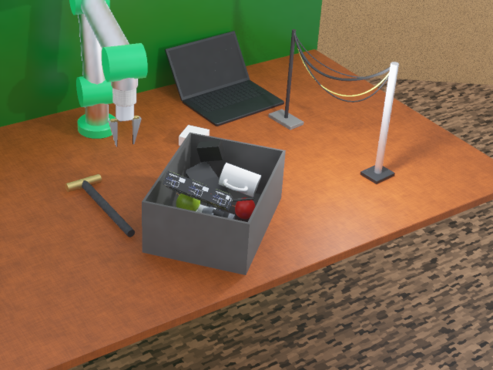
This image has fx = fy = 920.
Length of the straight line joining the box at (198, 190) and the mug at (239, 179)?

0.20 metres or so.

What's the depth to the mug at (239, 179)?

2.64 metres from the camera.

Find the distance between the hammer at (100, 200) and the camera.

Roughly 2.72 metres.

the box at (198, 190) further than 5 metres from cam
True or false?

False

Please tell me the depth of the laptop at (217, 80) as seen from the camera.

About 3.39 metres from the camera.

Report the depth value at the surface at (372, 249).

About 4.19 metres from the camera.

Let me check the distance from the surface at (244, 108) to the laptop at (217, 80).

They're about 0.19 metres apart.

